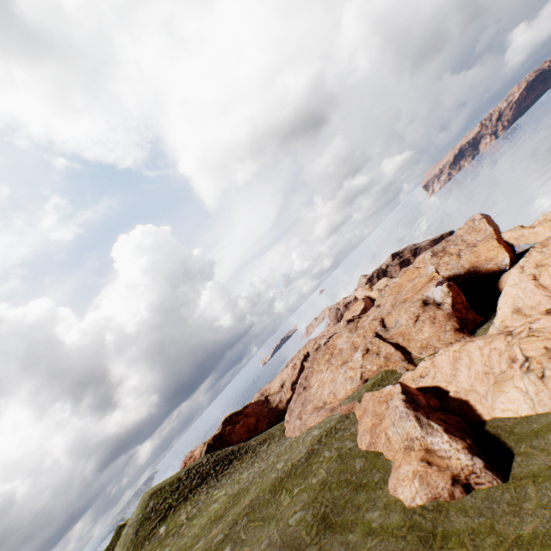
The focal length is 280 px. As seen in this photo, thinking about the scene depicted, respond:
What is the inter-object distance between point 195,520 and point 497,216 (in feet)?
307

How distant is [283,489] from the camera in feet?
75.6

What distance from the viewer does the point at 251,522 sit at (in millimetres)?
21000

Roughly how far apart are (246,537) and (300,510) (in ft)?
16.5

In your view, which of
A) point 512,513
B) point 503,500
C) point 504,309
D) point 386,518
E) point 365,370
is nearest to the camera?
point 512,513

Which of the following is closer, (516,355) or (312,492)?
(516,355)

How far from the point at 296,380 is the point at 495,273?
49991 mm

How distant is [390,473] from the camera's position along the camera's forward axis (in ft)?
55.7

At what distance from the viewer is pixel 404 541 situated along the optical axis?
38.7ft

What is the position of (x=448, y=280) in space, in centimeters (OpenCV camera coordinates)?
(3666, 100, 5822)

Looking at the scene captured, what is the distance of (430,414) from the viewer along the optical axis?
58.5 feet

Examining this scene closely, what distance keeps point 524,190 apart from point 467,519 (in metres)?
92.2

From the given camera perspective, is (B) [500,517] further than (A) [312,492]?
No

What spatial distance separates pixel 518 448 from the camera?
13.2m

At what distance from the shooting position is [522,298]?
2170cm

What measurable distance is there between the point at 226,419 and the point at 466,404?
51278 mm

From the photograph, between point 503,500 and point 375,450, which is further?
point 375,450

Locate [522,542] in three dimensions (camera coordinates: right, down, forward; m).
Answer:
(8.16, 8.85, 9.12)

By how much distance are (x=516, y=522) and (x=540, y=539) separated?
1.14 meters

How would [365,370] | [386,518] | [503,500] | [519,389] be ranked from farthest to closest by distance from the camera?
[365,370] → [519,389] → [386,518] → [503,500]

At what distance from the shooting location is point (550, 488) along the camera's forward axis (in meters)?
10.2

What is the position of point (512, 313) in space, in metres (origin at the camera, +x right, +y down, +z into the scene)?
(19.14, 3.09, 22.23)

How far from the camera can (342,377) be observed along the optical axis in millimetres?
42438
